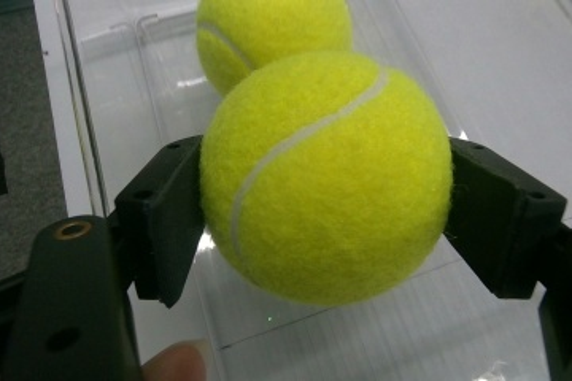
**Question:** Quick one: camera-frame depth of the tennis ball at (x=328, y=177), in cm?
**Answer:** About 7.7 centimeters.

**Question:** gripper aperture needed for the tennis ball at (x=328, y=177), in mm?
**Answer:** About 66 millimeters.

